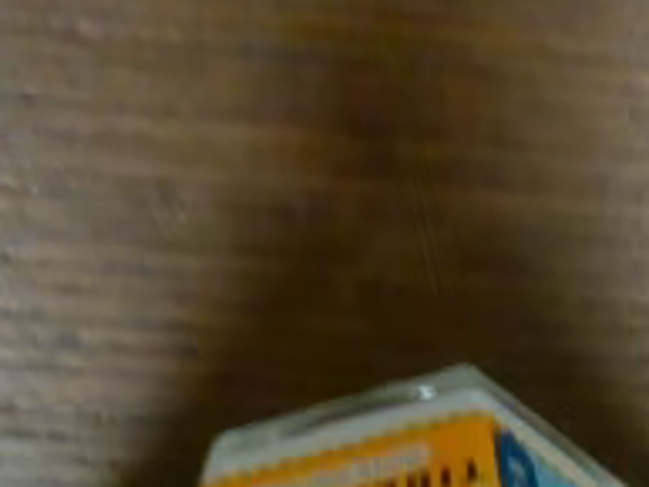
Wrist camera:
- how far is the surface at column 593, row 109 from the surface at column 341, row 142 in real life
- 2.0 centimetres
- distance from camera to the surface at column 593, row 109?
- 8.4 centimetres
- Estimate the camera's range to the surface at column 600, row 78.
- 8.3 centimetres
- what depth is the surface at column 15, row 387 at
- 9.7 centimetres
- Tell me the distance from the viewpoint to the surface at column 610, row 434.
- 9.5 centimetres
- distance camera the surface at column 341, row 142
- 8.6 centimetres
